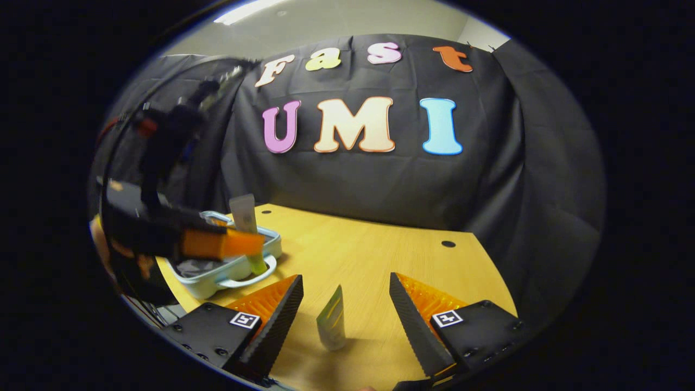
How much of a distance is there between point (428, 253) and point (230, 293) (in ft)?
1.878

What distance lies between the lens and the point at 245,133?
0.907m

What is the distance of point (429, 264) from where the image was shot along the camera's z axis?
0.438 meters

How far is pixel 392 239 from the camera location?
607 millimetres

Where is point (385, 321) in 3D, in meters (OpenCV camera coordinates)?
(0.071, 0.257, 0.244)

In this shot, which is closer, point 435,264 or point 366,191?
point 435,264

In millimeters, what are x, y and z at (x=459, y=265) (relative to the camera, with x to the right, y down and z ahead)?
(334, 224, 410)

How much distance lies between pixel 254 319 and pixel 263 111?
1142 millimetres

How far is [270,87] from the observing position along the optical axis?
32.18 inches

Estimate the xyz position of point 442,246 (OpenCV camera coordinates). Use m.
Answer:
(0.342, 0.188, 0.540)

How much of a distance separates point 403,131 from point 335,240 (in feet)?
1.868

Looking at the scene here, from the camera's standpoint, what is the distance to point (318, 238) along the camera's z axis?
599 mm

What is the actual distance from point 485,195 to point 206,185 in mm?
1570

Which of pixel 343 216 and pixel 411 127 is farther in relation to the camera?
pixel 343 216

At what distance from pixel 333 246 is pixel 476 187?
0.662m

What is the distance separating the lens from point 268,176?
91.4 cm

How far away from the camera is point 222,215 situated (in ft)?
1.837

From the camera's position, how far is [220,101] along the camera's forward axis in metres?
0.815

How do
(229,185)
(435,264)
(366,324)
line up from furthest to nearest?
(229,185) → (435,264) → (366,324)

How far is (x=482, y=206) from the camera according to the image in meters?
0.627

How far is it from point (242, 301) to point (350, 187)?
720mm

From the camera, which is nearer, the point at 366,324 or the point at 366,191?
the point at 366,324

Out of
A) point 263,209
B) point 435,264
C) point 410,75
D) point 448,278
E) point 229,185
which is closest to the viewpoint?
point 448,278
